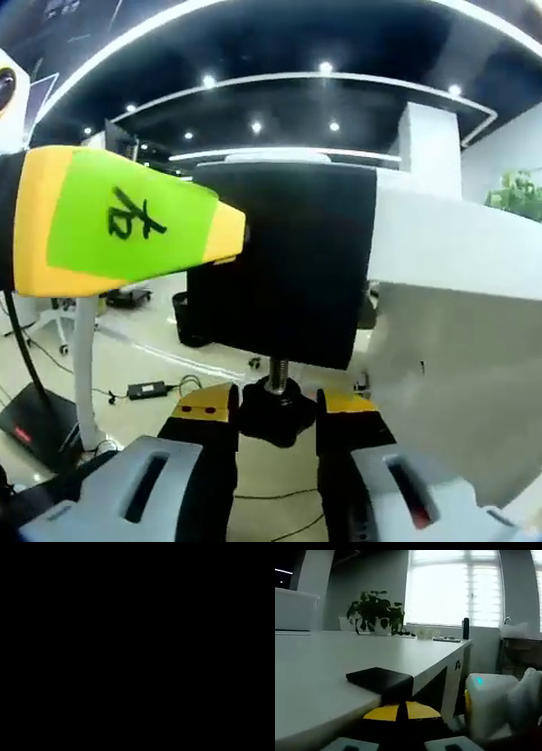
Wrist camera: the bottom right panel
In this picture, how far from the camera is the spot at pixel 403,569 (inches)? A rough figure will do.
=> Approx. 101 inches
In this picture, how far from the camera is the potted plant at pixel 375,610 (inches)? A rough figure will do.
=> Approx. 38 inches
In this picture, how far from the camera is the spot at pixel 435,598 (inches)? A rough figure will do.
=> Approx. 94 inches
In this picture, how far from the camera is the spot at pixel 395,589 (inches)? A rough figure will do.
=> Approx. 106 inches
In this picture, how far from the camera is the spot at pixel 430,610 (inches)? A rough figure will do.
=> Approx. 96 inches
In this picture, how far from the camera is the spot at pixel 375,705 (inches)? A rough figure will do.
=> Approx. 4 inches
